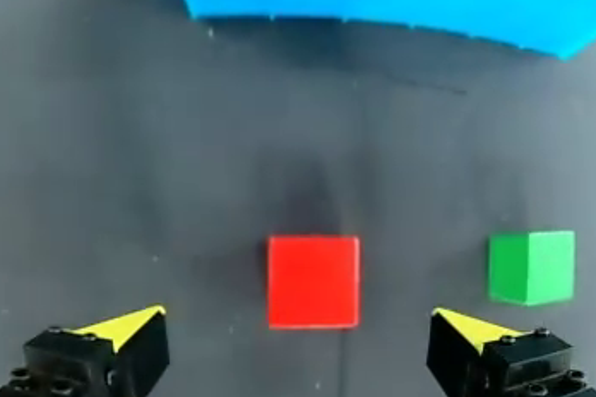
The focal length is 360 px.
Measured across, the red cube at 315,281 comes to 3.0cm.
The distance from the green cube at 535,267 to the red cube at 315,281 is 8.9cm.
